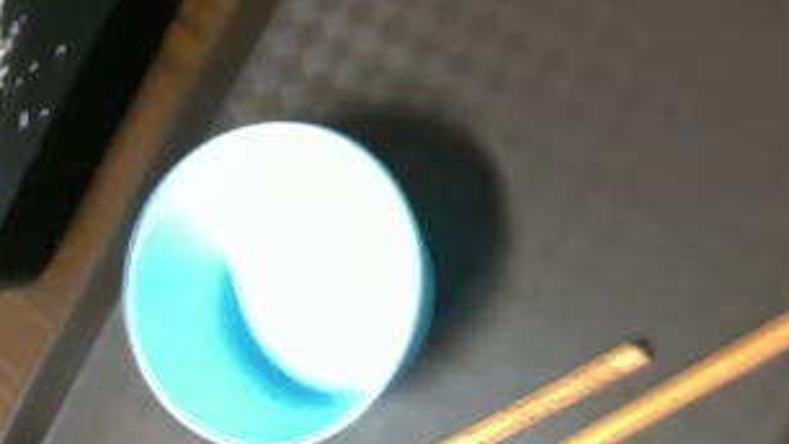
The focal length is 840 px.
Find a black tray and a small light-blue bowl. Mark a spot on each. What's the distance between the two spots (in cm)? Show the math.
Black tray: at (555, 6), depth ~ 34.0 cm
Small light-blue bowl: at (274, 269), depth ~ 35.5 cm
Difference across the image ~ 16.0 cm
Depth difference = 35.5 - 34.0 = 1.5 cm
Total distance = sqrt(difference across the image**2 + depth difference**2) = sqrt(16.0**2 + 1.5**2) = 16.1 cm
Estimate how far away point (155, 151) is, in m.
0.376
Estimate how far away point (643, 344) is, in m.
0.316
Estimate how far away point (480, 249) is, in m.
0.336
